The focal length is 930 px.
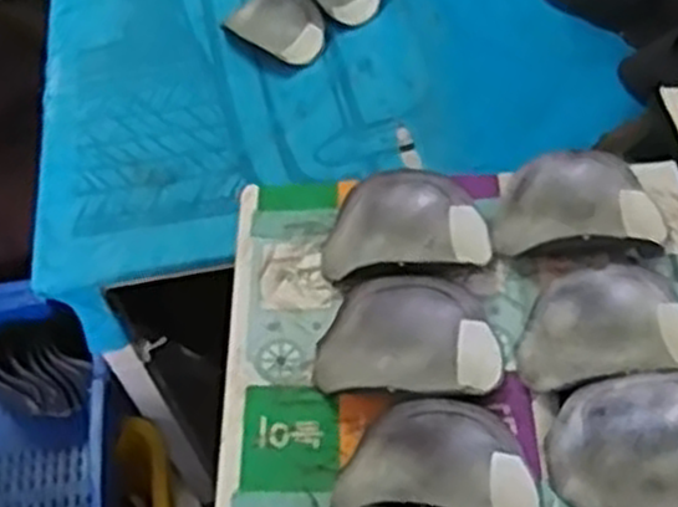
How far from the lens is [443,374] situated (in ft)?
2.283

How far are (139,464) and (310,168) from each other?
521 mm

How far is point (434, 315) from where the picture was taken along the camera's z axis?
2.373ft

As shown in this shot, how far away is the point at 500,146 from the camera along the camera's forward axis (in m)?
1.057

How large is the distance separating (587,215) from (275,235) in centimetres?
26.9

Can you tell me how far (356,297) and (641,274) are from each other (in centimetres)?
22.3

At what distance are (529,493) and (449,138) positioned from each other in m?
0.526

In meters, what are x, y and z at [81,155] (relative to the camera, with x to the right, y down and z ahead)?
(-0.307, -0.118, 1.119)

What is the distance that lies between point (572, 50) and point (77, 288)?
0.652 meters

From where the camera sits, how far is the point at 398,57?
1.163 m

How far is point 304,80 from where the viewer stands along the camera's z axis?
3.810 ft

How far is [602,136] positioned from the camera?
1.019 m

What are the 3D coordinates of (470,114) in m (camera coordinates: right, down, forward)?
(0.158, -0.165, 1.092)

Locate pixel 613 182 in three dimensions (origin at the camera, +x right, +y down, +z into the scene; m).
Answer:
(0.236, -0.062, 0.783)

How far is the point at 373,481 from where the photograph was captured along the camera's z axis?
2.194ft

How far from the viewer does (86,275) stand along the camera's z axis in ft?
3.357

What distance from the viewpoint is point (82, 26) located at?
1.267 m
